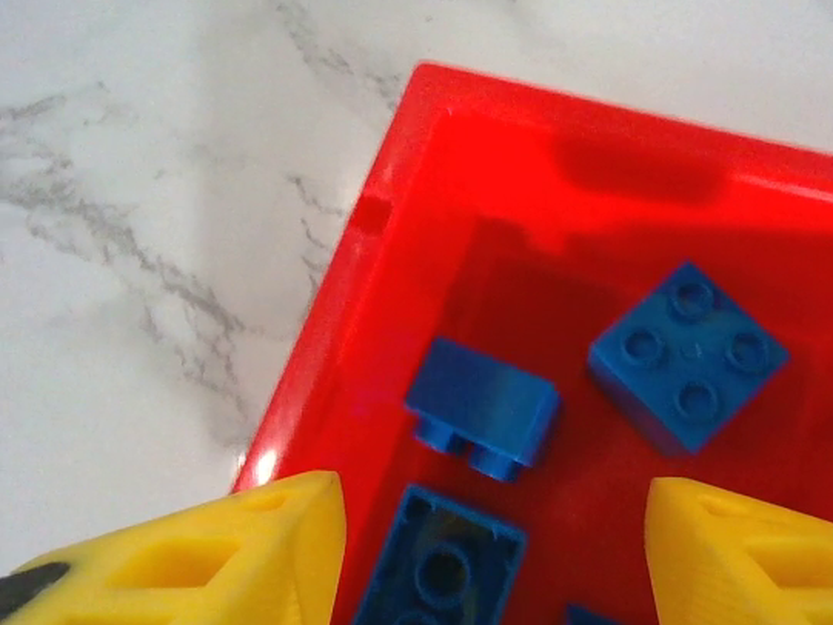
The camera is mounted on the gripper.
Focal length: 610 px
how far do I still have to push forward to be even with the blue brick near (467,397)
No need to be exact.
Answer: 5 centimeters.
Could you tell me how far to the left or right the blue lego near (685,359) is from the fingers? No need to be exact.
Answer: Right: 4 centimeters.
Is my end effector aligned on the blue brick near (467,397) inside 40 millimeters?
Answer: Yes.
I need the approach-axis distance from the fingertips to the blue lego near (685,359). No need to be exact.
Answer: 4 centimeters.
